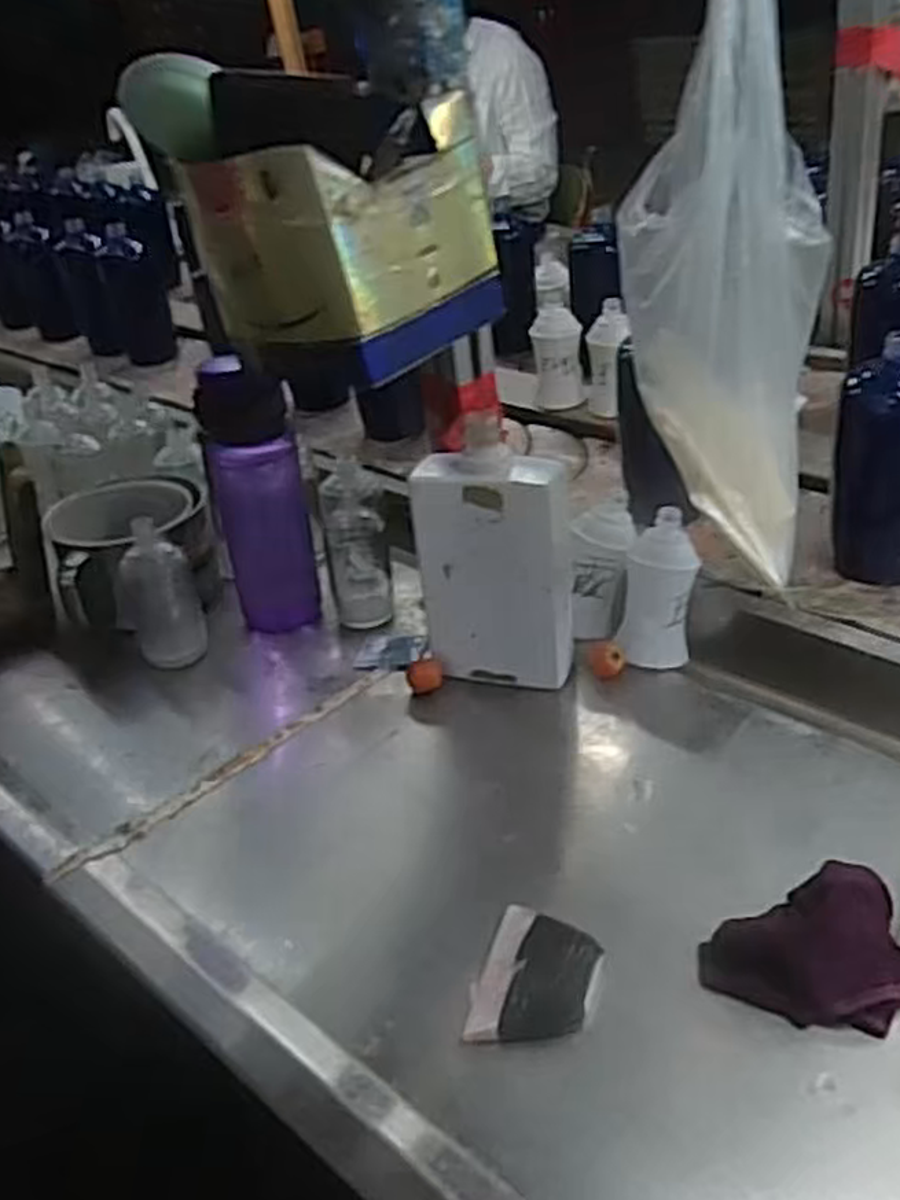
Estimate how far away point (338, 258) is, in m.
0.547
